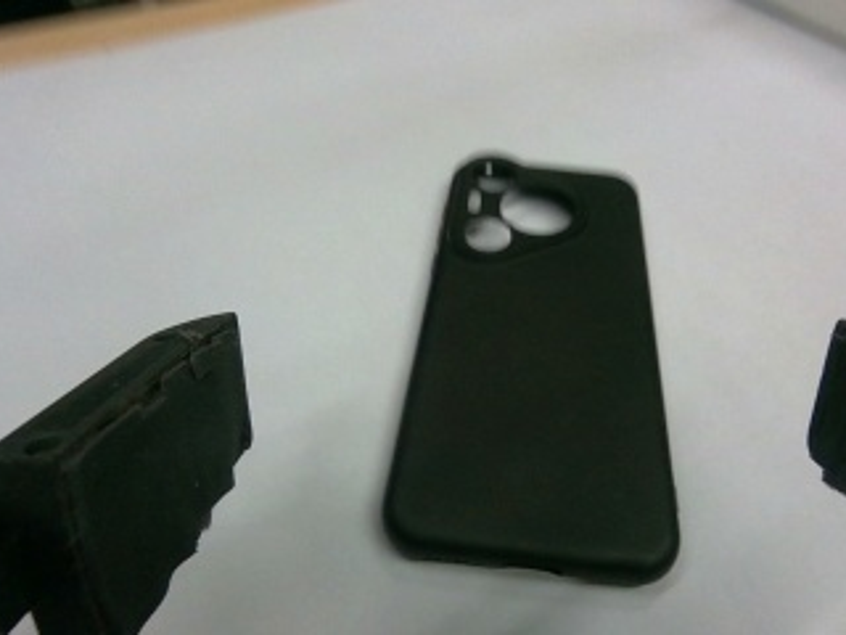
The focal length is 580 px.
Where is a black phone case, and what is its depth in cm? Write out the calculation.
Position in the image: (538, 398)
Edges: (415, 352), (659, 382)
Span in the image = sqrt((659 - 415)^2 + (382 - 352)^2) = 246 px
True span: about 7.6 cm
Depth = focal length * true span / span in the image = 580 * 7.6 / 246 = 17.9 cm
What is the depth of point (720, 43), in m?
0.348
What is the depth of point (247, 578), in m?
0.144
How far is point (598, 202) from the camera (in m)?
0.229
